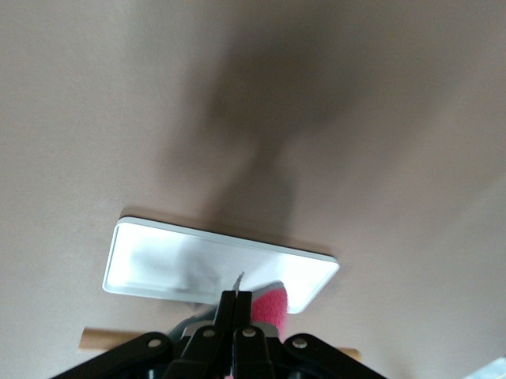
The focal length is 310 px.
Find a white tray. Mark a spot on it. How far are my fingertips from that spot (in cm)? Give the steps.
Where the fingertips would meet: pixel (236, 308), depth ≈ 16.4 cm
White tray: pixel (159, 260), depth ≈ 31.1 cm
Ahead = object depth − fingertip depth = 31.1 − 16.4 = 14.7 cm
Right of the fingertips ≈ -8.7 cm
Down from the fingertips ≈ 0.6 cm
Straight-line distance = √(ahead² + right² + down²) = √(14.7² + (-8.7)² + 0.6²) = 17.1 cm
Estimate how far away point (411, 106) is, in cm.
24.4
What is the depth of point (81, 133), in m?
0.221
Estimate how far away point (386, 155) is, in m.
0.271
